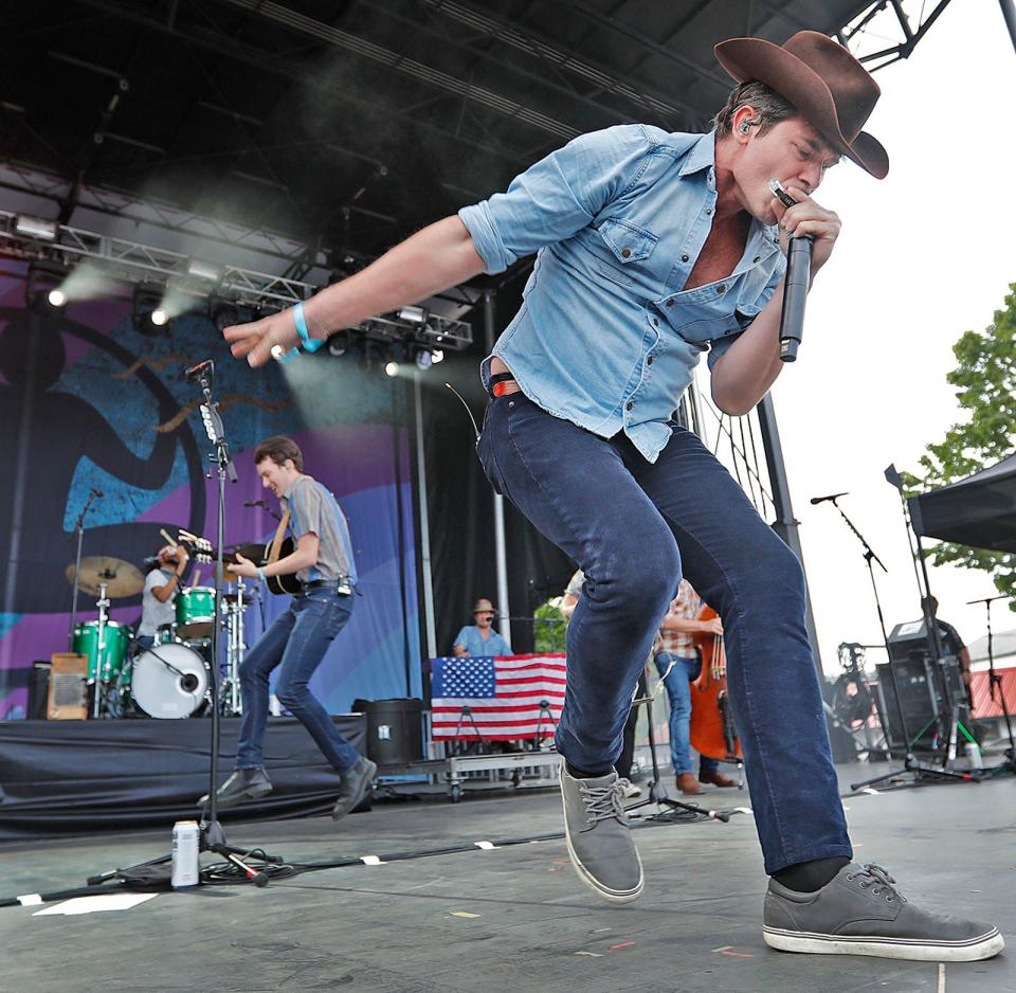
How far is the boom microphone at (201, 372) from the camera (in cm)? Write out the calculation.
Edge pixels: (185, 371), (214, 371)
Physical size across the view ≈ 11.6 cm
Size in the image = 214 - 185 = 29 px
Focal length ≈ 870 px
Depth = focal length · physical size / size in the image = 870 · 11.6 / 29 = 348.0 cm
